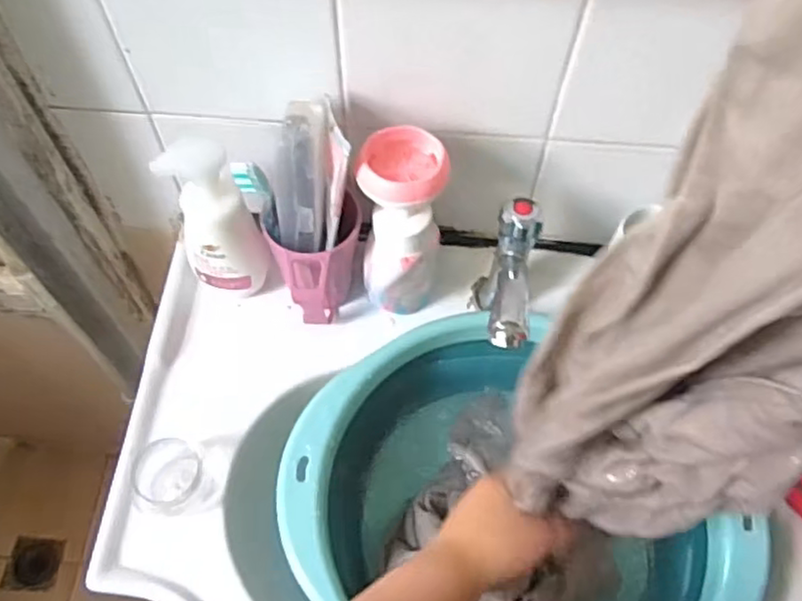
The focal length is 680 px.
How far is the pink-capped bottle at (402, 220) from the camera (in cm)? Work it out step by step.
Opposite edges: (408, 124), (383, 310)
Physical span ≈ 14.8 cm
Span in pixels = √((408 - 383)² + (310 - 124)²) = 188 px
Distance from the camera = focal length × physical span / span in pixels = 680 × 14.8 / 188 = 53.5 cm
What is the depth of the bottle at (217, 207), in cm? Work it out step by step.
Opposite edges: (177, 140), (247, 296)
Physical span ≈ 13.4 cm
Span in pixels = √((247 - 177)² + (296 - 140)²) = 171 px
Distance from the camera = focal length × physical span / span in pixels = 680 × 13.4 / 171 = 53.3 cm
